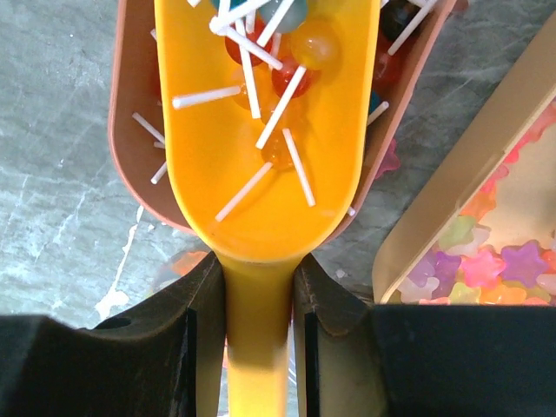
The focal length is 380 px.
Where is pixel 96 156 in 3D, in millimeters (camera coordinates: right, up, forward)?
(-96, 27, 199)

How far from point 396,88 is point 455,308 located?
120 millimetres

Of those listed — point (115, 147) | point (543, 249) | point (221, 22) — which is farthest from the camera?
point (543, 249)

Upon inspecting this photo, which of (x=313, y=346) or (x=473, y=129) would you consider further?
(x=473, y=129)

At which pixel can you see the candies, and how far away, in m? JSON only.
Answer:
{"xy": [313, 43], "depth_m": 0.106}

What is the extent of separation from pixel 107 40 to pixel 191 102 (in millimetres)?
92

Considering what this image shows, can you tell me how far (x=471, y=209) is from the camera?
0.173m

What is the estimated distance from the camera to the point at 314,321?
7.5cm

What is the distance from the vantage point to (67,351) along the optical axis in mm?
40

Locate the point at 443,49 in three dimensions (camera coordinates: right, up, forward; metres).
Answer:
(0.069, 0.066, 0.155)

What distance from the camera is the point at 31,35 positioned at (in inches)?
6.82

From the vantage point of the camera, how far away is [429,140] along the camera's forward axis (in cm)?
17.4

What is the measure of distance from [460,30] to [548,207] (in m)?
0.091

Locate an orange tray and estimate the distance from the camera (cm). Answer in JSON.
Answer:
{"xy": [130, 130], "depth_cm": 15.0}

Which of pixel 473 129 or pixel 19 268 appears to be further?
pixel 19 268

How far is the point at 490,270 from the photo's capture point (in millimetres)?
189

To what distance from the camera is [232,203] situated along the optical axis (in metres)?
0.124

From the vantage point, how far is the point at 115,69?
0.131 m

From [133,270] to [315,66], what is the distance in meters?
0.179

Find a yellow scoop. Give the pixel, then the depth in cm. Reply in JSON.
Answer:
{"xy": [250, 174], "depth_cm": 12.7}
